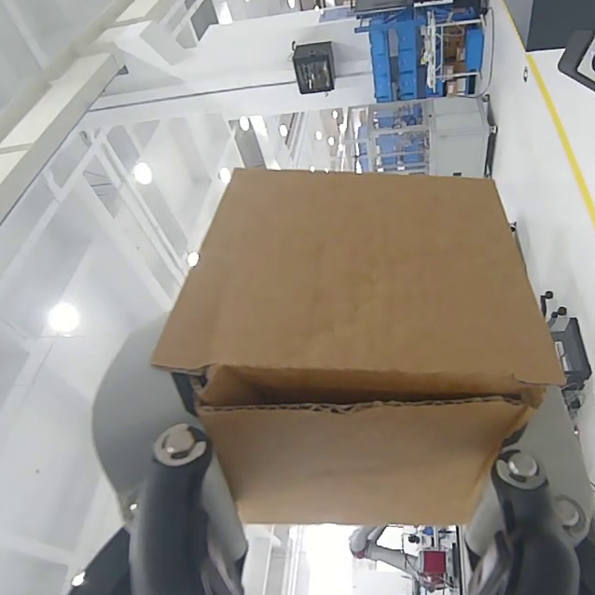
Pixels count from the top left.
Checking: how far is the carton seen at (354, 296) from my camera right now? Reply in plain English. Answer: I'd say 4.2 in.
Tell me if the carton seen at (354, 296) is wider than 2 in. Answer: Yes
